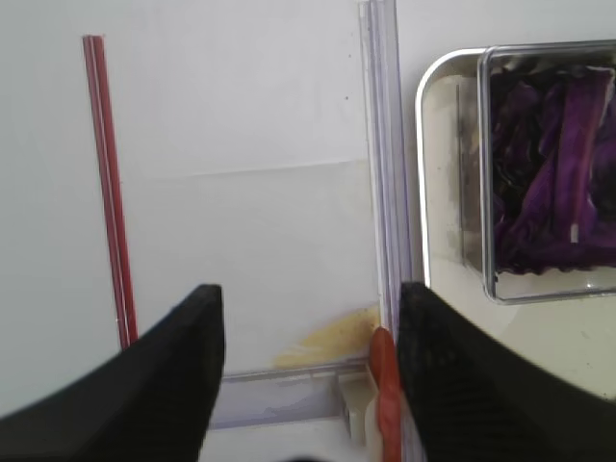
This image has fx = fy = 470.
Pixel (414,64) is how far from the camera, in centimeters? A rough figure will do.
29
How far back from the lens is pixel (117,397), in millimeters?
69
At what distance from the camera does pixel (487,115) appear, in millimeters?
259
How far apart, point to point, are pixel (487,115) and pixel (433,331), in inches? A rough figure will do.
8
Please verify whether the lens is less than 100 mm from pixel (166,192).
No.
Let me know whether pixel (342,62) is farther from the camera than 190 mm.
Yes.
